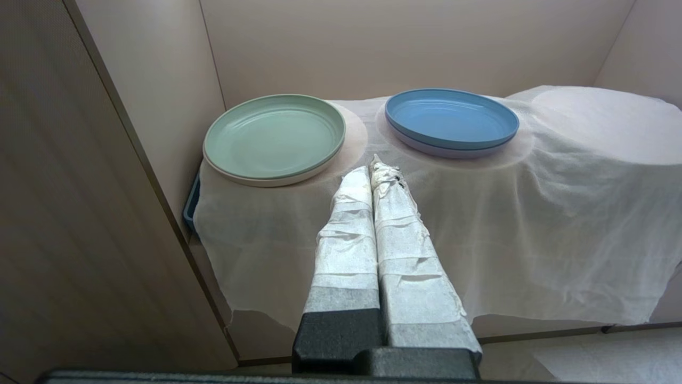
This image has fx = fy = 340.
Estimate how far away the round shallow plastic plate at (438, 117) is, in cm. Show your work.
Actual size ~ 19.4 cm
Endpoints: (385, 111), (518, 126)
Apparent size = sqrt((518 - 385)**2 + (126 - 111)**2) = 134 px
Distance = focal length * actual size / apparent size = 340 * 19.4 / 134 = 49.2 cm
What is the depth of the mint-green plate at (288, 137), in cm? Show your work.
Actual size ~ 19.3 cm
Endpoints: (203, 144), (344, 133)
Apparent size = sqrt((344 - 203)**2 + (144 - 133)**2) = 141 px
Distance = focal length * actual size / apparent size = 340 * 19.3 / 141 = 46.5 cm
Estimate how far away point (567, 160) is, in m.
0.480
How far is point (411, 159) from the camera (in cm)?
46.7
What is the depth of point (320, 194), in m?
0.431
